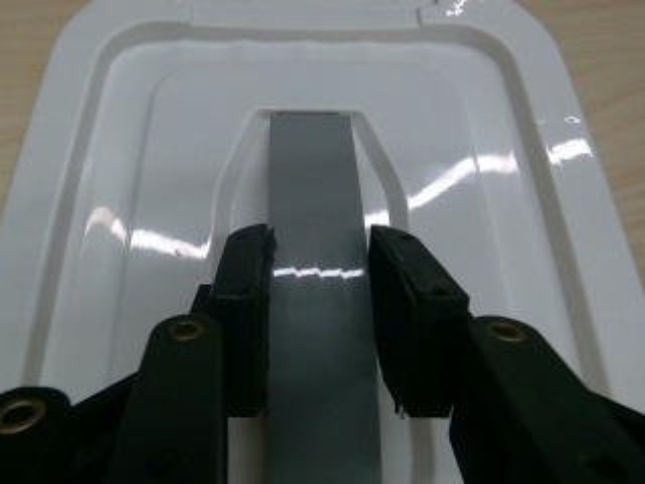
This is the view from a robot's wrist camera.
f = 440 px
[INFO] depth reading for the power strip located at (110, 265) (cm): Power strip not found.
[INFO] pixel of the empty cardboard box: No empty cardboard box in view.
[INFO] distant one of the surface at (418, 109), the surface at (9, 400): surface at (418, 109)
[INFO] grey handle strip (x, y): (313, 172)
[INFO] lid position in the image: (97, 202)
